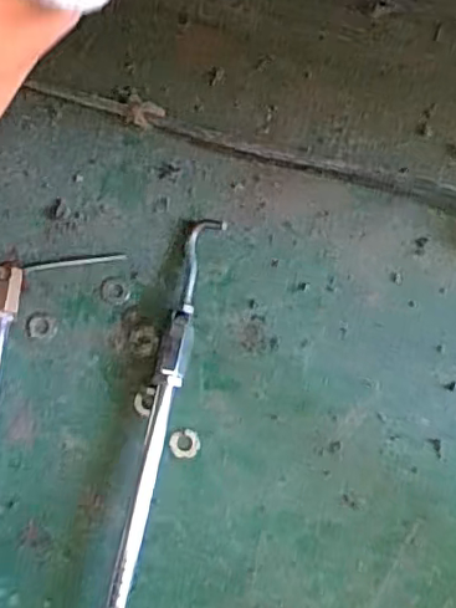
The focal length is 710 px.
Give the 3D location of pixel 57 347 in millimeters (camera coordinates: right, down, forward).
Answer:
(-145, 36, 602)

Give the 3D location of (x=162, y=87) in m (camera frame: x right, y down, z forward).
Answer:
(-0.064, -0.210, 0.671)

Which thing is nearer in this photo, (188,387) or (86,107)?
(188,387)

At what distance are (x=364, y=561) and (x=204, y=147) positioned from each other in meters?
0.38

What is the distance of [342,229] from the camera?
0.64 meters

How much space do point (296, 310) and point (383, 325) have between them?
7.5cm

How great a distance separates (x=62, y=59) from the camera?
0.68 m

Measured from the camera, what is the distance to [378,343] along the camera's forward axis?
23.92 inches

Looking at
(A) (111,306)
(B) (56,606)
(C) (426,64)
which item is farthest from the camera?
(C) (426,64)

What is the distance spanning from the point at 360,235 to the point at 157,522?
0.983ft

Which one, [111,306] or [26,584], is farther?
[111,306]

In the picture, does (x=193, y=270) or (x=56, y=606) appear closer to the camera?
(x=56, y=606)

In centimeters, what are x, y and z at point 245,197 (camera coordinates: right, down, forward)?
(1.6, -9.9, 64.3)

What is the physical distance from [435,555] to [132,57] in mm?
518

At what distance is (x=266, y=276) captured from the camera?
0.62 m

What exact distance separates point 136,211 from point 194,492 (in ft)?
0.81

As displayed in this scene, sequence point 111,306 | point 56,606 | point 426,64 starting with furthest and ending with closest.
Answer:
1. point 426,64
2. point 111,306
3. point 56,606

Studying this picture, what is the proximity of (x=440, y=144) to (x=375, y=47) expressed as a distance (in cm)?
12.4

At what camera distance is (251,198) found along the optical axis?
64.3 centimetres

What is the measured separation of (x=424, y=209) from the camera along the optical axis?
63.8 centimetres

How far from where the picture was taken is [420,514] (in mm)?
569

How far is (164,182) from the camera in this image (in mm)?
644

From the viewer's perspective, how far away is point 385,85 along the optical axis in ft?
2.25
